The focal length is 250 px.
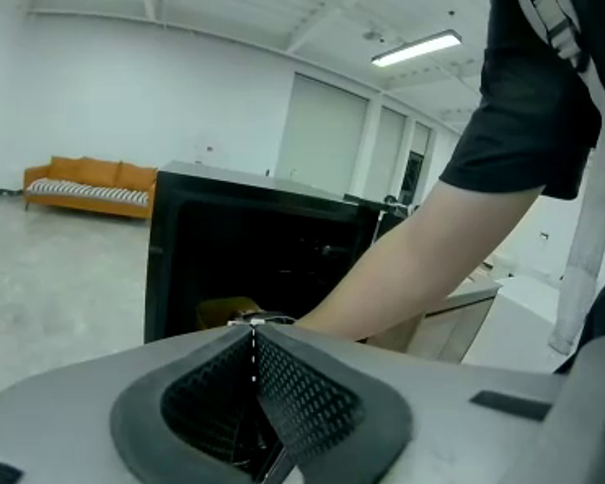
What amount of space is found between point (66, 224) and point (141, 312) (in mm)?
1626

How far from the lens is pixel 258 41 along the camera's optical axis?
2.566m

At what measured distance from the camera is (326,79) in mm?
3241

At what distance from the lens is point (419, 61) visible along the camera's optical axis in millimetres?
2532

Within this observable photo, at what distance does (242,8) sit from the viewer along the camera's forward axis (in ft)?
6.705

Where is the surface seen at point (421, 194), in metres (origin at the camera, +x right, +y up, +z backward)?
(2.218, 0.816, -4.426)

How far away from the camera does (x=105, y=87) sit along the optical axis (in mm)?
2113

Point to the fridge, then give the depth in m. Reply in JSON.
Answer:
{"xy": [232, 246], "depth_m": 0.392}

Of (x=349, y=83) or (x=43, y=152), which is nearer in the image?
(x=43, y=152)

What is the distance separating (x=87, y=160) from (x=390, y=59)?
3886 millimetres

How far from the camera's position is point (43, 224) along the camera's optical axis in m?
1.609

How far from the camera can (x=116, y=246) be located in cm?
183.1

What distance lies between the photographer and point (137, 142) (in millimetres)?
2572

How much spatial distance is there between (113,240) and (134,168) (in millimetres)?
1163

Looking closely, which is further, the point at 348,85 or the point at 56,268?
the point at 348,85

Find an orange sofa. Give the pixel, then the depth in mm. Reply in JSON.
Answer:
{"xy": [90, 183], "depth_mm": 2293}

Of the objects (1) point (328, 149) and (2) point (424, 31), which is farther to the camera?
(1) point (328, 149)

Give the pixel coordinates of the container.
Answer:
(225, 312)

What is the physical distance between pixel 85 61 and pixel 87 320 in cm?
329.9

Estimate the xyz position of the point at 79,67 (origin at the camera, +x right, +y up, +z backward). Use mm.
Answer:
(-2812, 2209, -1842)
